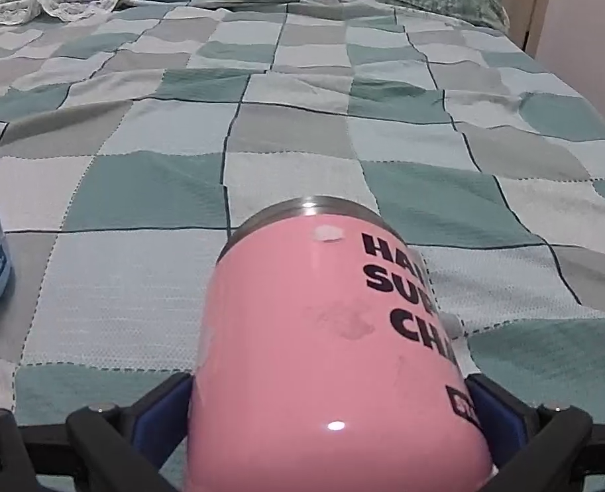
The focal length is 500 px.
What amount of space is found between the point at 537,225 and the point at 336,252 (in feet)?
0.745

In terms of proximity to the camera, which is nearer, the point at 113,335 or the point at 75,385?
the point at 75,385

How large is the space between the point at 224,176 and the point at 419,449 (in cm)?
26.8

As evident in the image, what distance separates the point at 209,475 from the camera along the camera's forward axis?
9.8cm

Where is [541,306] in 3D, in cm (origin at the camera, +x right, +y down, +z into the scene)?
(12.2, 3.1, 23.2)

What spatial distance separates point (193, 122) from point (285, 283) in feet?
1.026

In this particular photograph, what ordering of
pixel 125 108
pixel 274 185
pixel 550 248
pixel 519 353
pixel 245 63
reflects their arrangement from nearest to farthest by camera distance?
pixel 519 353
pixel 550 248
pixel 274 185
pixel 125 108
pixel 245 63

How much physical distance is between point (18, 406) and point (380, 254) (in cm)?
15.4

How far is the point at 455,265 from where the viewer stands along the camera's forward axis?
258mm

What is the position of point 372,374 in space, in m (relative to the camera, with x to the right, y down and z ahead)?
(0.015, 0.028, 0.104)

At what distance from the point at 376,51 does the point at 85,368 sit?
1.958ft

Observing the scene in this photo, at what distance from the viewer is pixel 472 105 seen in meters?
0.493

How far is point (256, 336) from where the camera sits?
119 millimetres

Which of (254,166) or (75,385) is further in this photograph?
(254,166)

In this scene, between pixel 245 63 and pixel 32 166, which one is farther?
pixel 245 63

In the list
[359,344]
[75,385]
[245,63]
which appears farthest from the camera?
[245,63]

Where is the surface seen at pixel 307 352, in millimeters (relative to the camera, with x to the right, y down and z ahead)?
(1, 24, 110)

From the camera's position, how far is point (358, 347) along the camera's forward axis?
0.110 m

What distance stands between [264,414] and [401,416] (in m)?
0.029

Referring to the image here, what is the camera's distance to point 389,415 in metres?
0.097

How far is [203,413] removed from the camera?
111 millimetres

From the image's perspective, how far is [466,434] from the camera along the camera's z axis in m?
0.099

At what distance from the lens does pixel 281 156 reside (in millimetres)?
363
